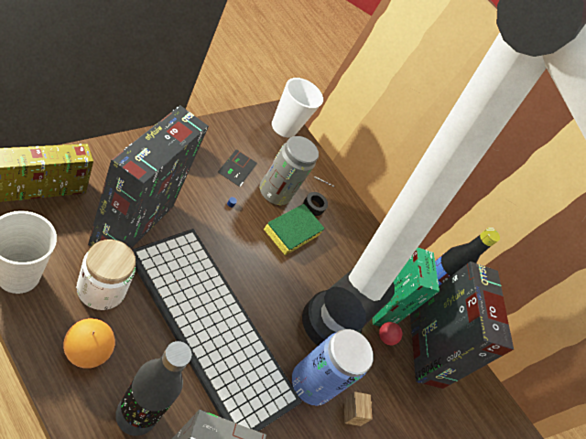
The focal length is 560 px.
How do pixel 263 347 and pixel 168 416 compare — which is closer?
pixel 168 416

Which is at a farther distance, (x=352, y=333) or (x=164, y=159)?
(x=352, y=333)

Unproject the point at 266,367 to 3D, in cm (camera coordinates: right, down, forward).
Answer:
(-4.3, 24.1, 91.7)

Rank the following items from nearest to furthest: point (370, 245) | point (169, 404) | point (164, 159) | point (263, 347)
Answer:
point (169, 404)
point (164, 159)
point (370, 245)
point (263, 347)

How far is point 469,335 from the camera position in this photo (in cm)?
94.2

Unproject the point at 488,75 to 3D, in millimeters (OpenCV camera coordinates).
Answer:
(218, -161, 627)

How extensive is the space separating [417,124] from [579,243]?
0.429 meters

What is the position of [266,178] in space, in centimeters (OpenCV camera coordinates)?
(-5.2, -8.1, 112.1)

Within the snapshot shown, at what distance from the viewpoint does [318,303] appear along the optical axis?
3.315 ft

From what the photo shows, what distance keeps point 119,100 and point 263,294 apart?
2.571 ft

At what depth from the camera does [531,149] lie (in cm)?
111.4

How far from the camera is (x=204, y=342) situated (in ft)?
2.951

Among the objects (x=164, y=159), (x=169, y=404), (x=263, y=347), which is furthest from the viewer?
(x=263, y=347)

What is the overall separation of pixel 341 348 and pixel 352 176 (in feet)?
2.384

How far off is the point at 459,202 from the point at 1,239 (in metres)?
0.925

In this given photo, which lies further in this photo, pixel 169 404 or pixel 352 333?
pixel 352 333

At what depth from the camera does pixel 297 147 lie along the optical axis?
1.061m

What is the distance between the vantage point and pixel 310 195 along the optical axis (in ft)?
3.876

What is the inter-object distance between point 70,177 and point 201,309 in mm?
307

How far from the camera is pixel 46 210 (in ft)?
3.051

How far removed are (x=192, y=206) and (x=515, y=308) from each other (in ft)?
2.431

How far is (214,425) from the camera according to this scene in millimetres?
672

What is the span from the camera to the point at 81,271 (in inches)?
32.49
